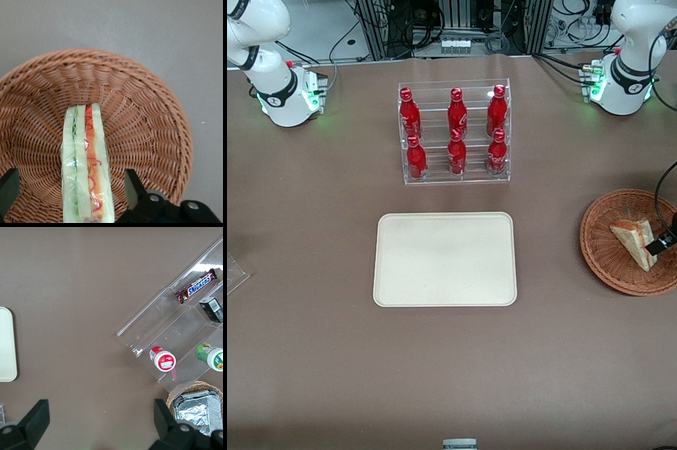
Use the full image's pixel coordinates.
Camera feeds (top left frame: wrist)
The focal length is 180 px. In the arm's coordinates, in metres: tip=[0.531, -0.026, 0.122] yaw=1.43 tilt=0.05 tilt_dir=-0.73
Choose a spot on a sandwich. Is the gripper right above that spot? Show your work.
Sandwich: pixel (85, 162)
Where the gripper would land: (76, 152)
Offset right in the image ≈ 0.010 m
Offset up in the image ≈ -0.009 m
Image right, in the arm's axes = (cos(yaw), sin(yaw)) = (cos(1.43), sin(1.43)) = (0.140, 0.990)
Image up, in the arm's axes = (-sin(yaw), cos(yaw)) = (-0.990, 0.140)
Move = offset right × image right + offset up × image up = 0.010 × (0.140, 0.990) + (-0.009) × (-0.990, 0.140) = (0.010, 0.009) m
New position = tip + move = (0.531, -0.026) + (0.010, 0.009) = (0.541, -0.017) m
Length of the move = √(0.010² + 0.009²) = 0.013 m
Lined up (within 0.02 m)? 0.013 < 0.02, so yes
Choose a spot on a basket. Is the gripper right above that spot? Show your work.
Basket: pixel (29, 93)
Where the gripper would land: (76, 152)
Offset right in the image ≈ -0.068 m
Offset up in the image ≈ 0.063 m
Image right, in the arm's axes = (cos(yaw), sin(yaw)) = (cos(1.43), sin(1.43)) = (0.140, 0.990)
Image up, in the arm's axes = (-sin(yaw), cos(yaw)) = (-0.990, 0.140)
Move = offset right × image right + offset up × image up = -0.068 × (0.140, 0.990) + 0.063 × (-0.990, 0.140) = (-0.072, -0.059) m
New position = tip + move = (0.531, -0.026) + (-0.072, -0.059) = (0.459, -0.085) m
Length of the move = √((-0.072)² + (-0.059)²) = 0.093 m
Lined up (within 0.02 m)? 0.093 ≥ 0.02, so no
